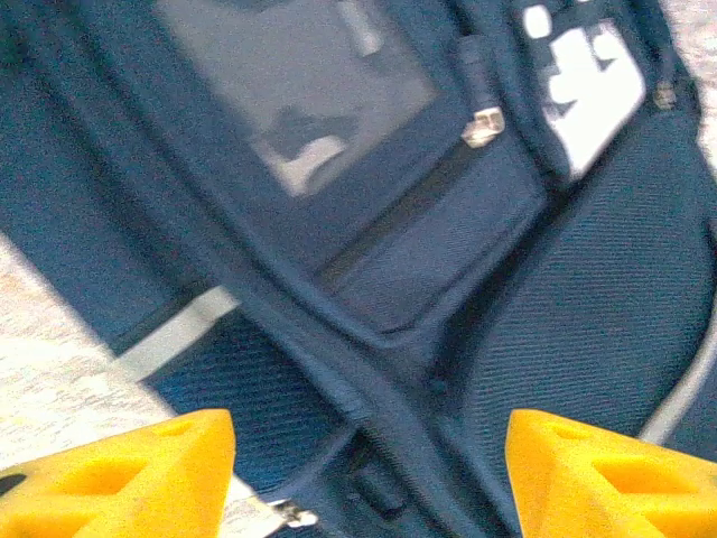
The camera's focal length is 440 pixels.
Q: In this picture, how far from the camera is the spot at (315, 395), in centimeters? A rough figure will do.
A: 17 centimeters
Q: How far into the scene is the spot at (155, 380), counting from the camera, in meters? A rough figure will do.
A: 0.14 meters
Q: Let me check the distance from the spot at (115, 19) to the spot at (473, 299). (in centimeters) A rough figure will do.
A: 16 centimeters
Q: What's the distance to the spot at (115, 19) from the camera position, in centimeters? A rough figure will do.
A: 13 centimeters
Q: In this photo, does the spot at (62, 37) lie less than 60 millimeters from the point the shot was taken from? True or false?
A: false
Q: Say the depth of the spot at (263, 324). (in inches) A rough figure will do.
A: 6 inches
